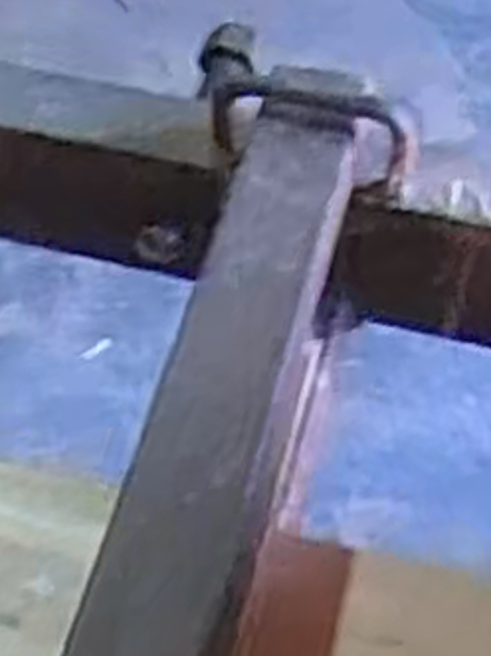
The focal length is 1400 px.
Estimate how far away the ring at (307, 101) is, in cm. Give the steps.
Edge pixels: (213, 96), (414, 155)
Actual size ≈ 12.2 cm
Size in pixels = √((414 - 213)² + (155 - 96)²) = 209 px
Distance = focal length × actual size / size in pixels = 1400 × 12.2 / 209 = 81.7 cm
